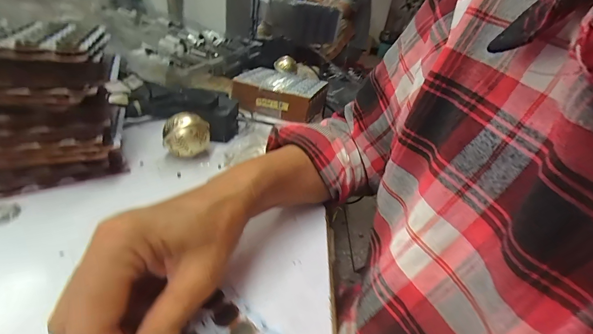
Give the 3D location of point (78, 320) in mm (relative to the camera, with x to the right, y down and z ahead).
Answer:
(-106, 75, 144)

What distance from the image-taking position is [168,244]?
0.167 m

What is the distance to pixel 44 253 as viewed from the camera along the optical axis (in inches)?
11.00

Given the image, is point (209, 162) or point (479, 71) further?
point (209, 162)

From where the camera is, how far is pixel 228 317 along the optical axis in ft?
0.688

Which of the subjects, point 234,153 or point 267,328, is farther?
point 234,153

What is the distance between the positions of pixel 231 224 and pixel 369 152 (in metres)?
0.196

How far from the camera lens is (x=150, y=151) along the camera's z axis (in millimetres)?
375

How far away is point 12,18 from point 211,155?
1.848 feet

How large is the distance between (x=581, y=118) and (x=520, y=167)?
0.143ft

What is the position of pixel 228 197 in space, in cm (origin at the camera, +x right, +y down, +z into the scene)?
(-4.6, 2.1, 20.0)

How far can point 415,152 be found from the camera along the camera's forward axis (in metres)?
0.228

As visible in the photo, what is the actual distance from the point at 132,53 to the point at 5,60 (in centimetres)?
29.4

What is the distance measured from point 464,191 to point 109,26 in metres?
0.785

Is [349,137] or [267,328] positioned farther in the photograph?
[349,137]

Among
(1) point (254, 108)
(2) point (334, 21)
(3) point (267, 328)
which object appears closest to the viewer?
(3) point (267, 328)

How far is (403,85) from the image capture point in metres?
0.265

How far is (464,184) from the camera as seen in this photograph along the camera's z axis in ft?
0.611

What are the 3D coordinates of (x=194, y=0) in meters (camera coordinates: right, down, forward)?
(-0.347, -0.569, 1.006)

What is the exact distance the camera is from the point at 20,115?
27.1 centimetres

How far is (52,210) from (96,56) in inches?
6.19

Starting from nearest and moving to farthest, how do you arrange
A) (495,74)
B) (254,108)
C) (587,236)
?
(587,236), (495,74), (254,108)

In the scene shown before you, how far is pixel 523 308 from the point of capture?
143mm
